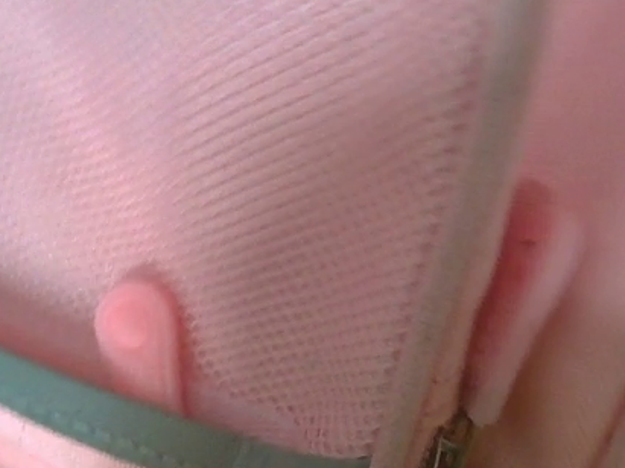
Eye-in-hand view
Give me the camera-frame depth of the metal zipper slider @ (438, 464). 8.3 cm.
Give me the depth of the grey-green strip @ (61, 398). 9.7 cm.
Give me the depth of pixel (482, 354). 8.0 cm.
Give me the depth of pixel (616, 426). 8.2 cm.
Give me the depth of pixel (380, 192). 7.1 cm.
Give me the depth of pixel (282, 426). 8.3 cm.
